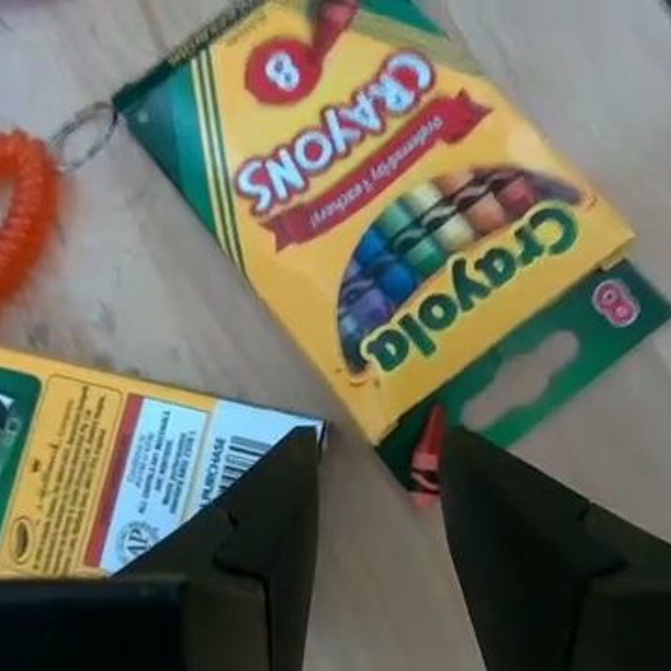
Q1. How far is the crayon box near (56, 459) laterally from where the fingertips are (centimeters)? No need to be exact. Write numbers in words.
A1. seven centimetres to the left

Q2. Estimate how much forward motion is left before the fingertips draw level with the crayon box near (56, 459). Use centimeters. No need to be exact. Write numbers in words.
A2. two centimetres

